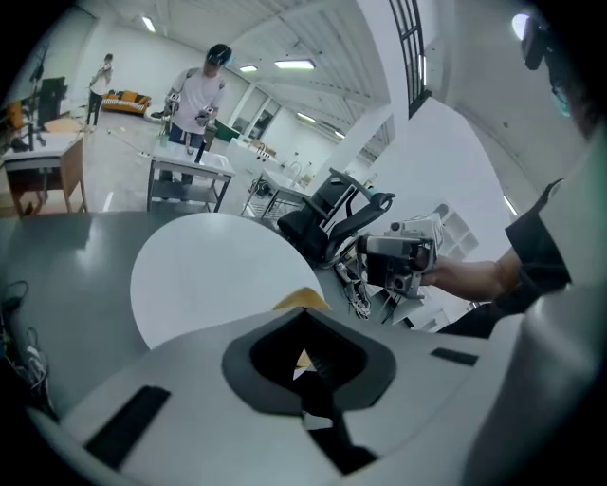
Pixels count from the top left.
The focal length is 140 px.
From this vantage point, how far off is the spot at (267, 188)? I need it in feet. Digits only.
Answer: 9.7
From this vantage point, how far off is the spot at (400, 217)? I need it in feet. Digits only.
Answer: 7.1
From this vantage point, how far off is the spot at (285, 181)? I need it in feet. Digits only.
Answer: 6.1
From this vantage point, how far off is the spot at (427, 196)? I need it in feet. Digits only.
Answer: 6.1
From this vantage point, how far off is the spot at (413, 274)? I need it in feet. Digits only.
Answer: 0.7
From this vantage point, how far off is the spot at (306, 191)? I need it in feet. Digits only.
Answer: 7.0
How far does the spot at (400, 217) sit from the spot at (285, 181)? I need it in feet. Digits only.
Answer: 6.5
